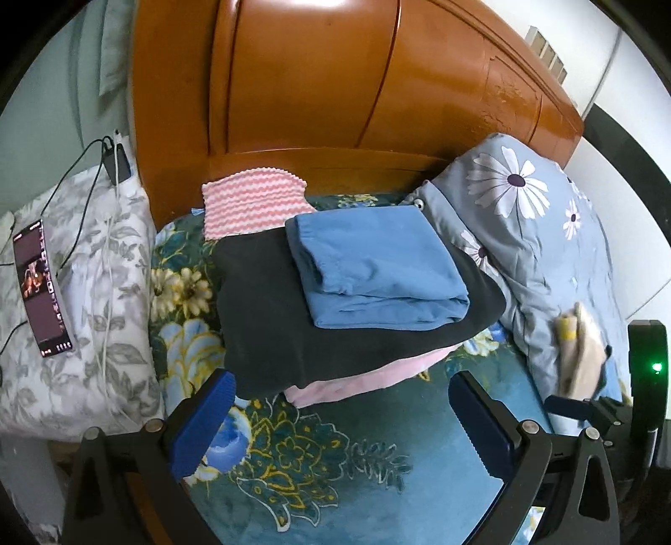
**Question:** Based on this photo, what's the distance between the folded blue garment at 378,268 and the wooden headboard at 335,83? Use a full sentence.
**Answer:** The Euclidean distance from the folded blue garment at 378,268 to the wooden headboard at 335,83 measures 12.7 in.

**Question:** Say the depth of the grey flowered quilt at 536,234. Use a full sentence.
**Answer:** Looking through the camera, the grey flowered quilt at 536,234 is about 16.5 in away.

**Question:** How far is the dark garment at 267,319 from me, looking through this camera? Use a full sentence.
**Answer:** The dark garment at 267,319 lies at roughly 8.9 in from the camera.

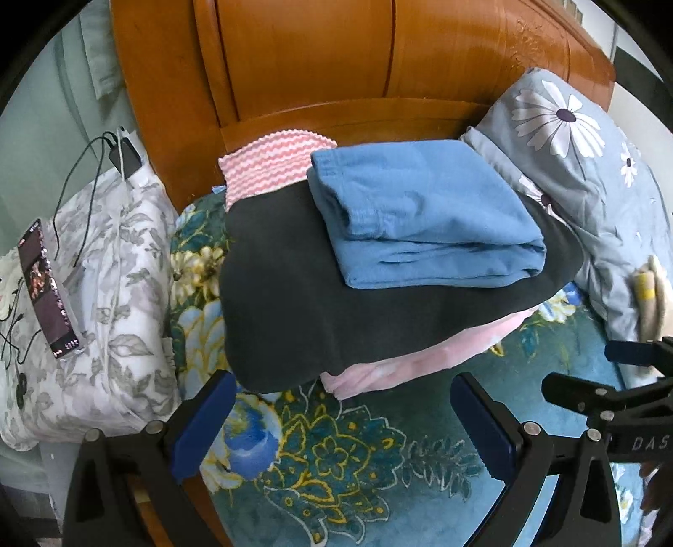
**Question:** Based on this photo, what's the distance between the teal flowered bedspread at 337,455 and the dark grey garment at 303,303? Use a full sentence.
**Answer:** The Euclidean distance from the teal flowered bedspread at 337,455 to the dark grey garment at 303,303 measures 6.4 in.

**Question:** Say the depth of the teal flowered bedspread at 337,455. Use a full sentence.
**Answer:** Looking through the camera, the teal flowered bedspread at 337,455 is about 8.6 in away.

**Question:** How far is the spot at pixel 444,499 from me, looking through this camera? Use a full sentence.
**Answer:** The spot at pixel 444,499 lies at roughly 7.3 in from the camera.

